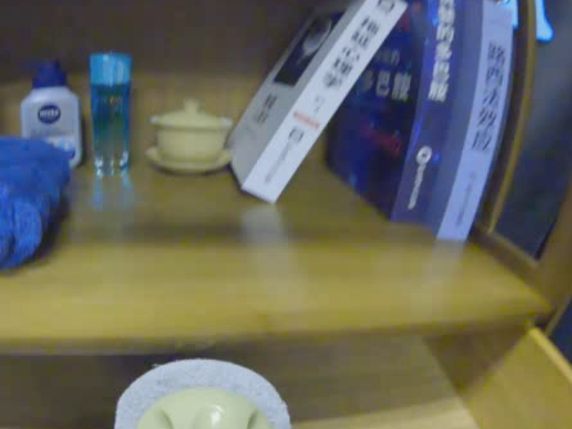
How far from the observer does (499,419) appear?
264 millimetres

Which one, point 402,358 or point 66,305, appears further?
point 402,358

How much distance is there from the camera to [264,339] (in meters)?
0.192

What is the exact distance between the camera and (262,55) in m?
0.477

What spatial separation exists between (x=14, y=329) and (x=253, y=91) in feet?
1.357

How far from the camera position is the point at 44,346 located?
0.163 m

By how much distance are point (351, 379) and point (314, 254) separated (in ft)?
0.435

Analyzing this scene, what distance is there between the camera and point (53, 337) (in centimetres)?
16.4

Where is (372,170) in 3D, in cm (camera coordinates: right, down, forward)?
(8.3, -5.1, 39.9)

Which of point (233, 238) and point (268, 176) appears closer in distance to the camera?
point (233, 238)

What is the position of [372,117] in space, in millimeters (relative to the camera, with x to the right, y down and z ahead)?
(85, -111, 398)

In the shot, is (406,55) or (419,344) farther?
(419,344)

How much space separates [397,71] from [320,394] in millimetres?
320

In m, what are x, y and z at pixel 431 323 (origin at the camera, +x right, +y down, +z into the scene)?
(0.085, 0.066, 0.225)

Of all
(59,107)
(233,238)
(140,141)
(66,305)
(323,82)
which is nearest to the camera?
(66,305)

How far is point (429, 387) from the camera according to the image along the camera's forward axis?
322 mm

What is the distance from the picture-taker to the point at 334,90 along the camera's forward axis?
0.335 meters

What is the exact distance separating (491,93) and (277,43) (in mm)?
271

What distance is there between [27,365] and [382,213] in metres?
0.337

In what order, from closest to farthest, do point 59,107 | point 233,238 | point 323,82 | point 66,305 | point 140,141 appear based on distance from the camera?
point 66,305 < point 233,238 < point 323,82 < point 59,107 < point 140,141

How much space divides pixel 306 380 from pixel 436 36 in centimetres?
33.9

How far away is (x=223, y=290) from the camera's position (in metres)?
0.222

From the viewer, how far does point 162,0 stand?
414 mm
